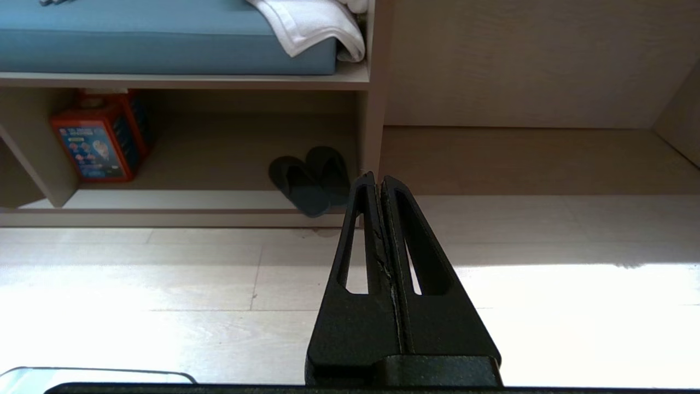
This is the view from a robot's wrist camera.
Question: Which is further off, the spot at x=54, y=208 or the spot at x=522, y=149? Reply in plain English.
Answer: Comparing the spot at x=522, y=149 and the spot at x=54, y=208, the more distant object is the spot at x=522, y=149.

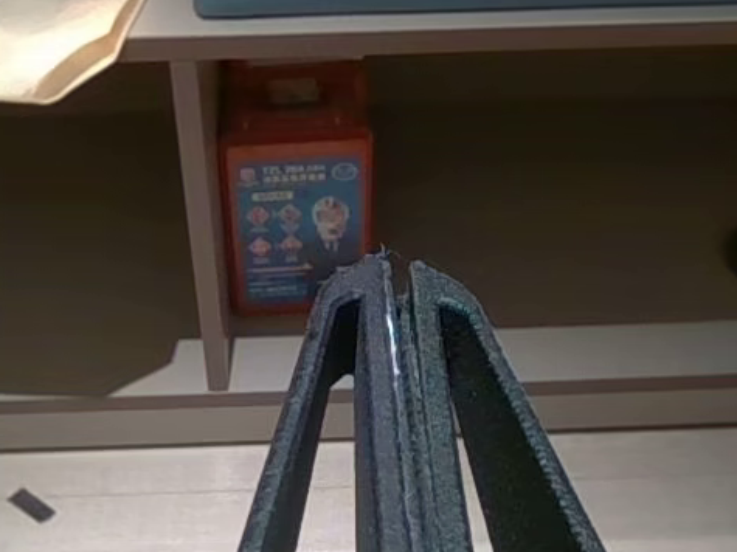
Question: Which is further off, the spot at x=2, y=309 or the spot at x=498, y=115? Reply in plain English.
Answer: Comparing the spot at x=498, y=115 and the spot at x=2, y=309, the more distant object is the spot at x=498, y=115.

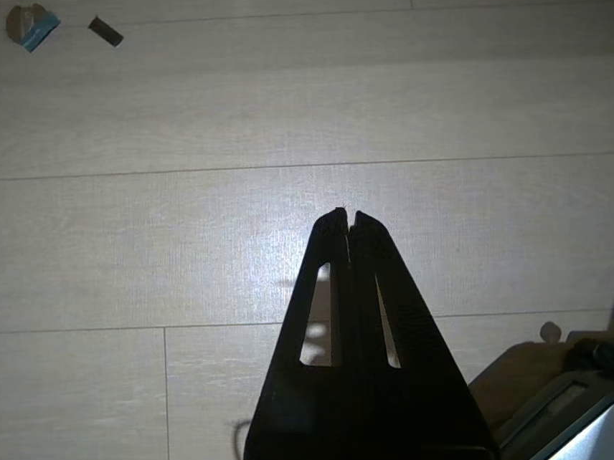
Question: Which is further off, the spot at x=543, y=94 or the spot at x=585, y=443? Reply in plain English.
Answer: Comparing the spot at x=585, y=443 and the spot at x=543, y=94, the more distant object is the spot at x=543, y=94.

